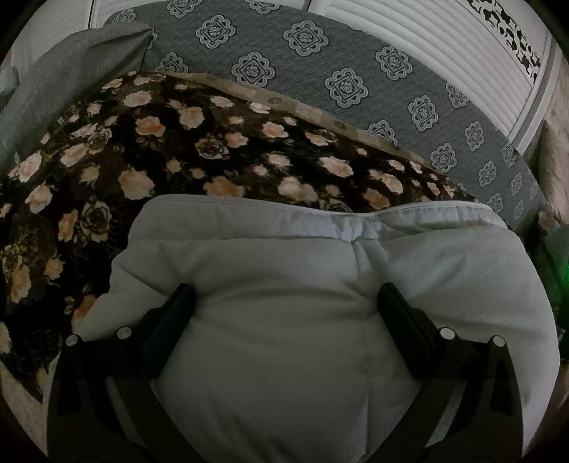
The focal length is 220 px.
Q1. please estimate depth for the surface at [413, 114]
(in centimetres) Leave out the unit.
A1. 34.9

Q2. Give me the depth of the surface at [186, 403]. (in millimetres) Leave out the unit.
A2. 64

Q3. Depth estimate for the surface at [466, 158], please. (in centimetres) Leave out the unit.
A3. 37.9

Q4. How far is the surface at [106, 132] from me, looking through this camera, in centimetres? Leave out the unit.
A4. 18.6

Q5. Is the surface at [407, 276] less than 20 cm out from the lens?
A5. Yes

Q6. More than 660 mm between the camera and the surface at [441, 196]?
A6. No

